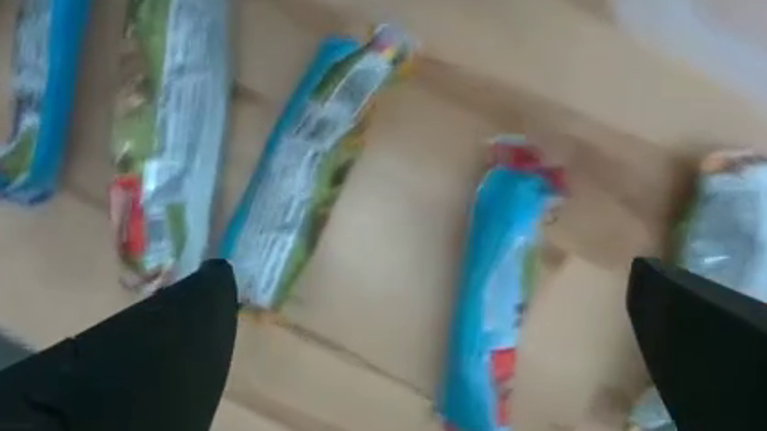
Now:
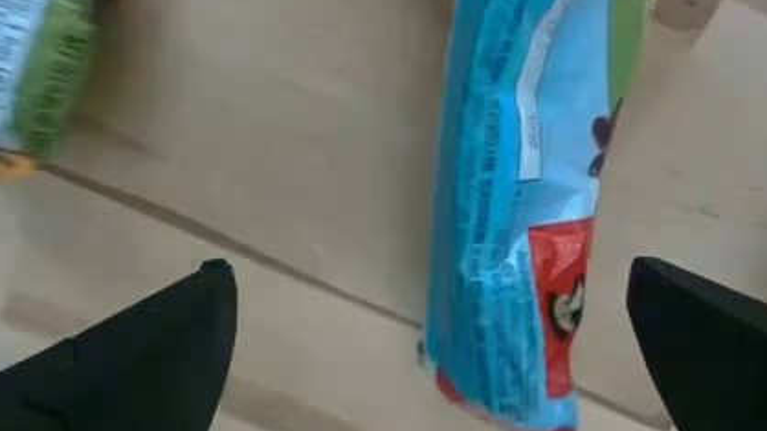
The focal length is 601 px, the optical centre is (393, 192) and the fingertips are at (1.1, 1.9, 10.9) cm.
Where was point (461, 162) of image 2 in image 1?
[462, 321]
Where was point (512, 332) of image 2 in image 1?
[482, 396]
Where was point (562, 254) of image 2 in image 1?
[504, 362]
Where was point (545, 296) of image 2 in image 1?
[497, 380]
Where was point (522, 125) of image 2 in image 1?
[486, 306]
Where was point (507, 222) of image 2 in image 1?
[481, 348]
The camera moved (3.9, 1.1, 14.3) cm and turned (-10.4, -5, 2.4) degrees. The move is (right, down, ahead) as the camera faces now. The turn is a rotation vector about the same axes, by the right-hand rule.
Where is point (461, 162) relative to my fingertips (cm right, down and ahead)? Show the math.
In image 1: (462, 321)
Lens distortion: small
Without the rotation = (462, 321) rotated by (10.4, 5, -2.4) degrees = (517, 207)
Parallax in x = 517 - 461 = 56 px
Pixels from centre = 517 - 393 = 124 px
Depth = (focal length × move right - pixels from centre × move ahead) / parallax = (601 × 3.9 - 124 × 14.3) / 56 = (2343.9 - 1773.2) / 56 = 570.7 / 56 = 10.2 cm
Right of the camera = (x - centre x) × depth / focal length = (461 - 393) × 10.2 / 601 = 1.2 cm
Down from the camera = (y - centre y) × depth / focal length = (162 - 192) × 10.2 / 601 = -0.5 cm
From the fingertips = (right, down, depth) - fingertips = (1.2, -0.5, 10.2) - (1.1, 1.9, 10.9) = (0.1, -2.4, -0.7) cm
If I closed now, would that point be between the fingertips? no
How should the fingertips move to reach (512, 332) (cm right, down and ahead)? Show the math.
In image 1: (482, 396)
Lens distortion: small
Without the rotation = (482, 396) rotated by (10.4, 5, -2.4) degrees = (538, 278)
Parallax in y = 278 - 332 = -54 px
Pixels from centre = 278 - 192 = 86 px
Depth = (focal length × move down - pixels from centre × move ahead) / parallax = (601 × 1.1 - 86 × 14.3) / (-54) = (661.1 - 1229.8) / (-54) = -568.7 / (-54) = 10.5 cm
Right of the camera = (x - centre x) × depth / focal length = (512 - 393) × 10.5 / 601 = 2.1 cm
Down from the camera = (y - centre y) × depth / focal length = (332 - 192) × 10.5 / 601 = 2.4 cm
From the fingertips = (right, down, depth) - fingertips = (2.1, 2.4, 10.5) - (1.1, 1.9, 10.9) = (1.0, 0.5, -0.4) cm
If I closed now, would that point be between the fingertips? yes
